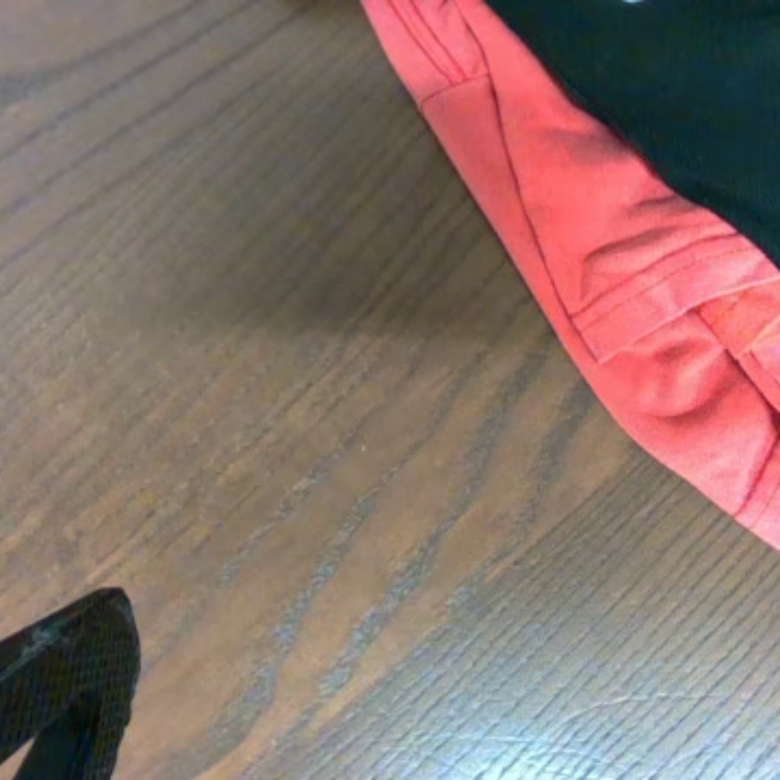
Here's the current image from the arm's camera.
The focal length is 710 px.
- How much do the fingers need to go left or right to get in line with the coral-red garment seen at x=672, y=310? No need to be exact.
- 6 centimeters to the right
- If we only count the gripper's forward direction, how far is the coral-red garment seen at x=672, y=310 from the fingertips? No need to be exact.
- approximately 13 centimeters
